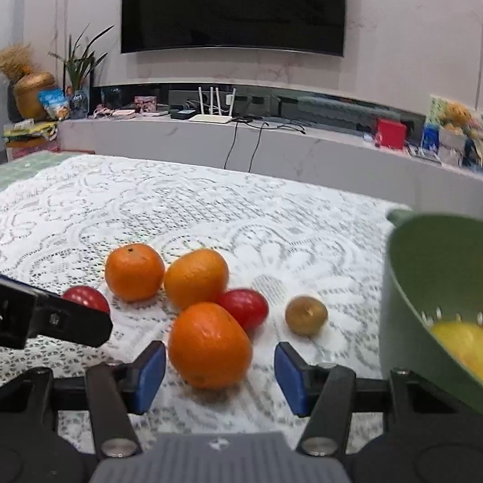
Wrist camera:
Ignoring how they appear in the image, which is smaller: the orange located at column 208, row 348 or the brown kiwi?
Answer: The brown kiwi.
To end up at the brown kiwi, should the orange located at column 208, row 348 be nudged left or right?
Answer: Right.
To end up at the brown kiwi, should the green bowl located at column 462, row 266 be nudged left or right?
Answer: Left.
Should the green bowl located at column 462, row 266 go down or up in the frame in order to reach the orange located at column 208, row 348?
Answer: Down.
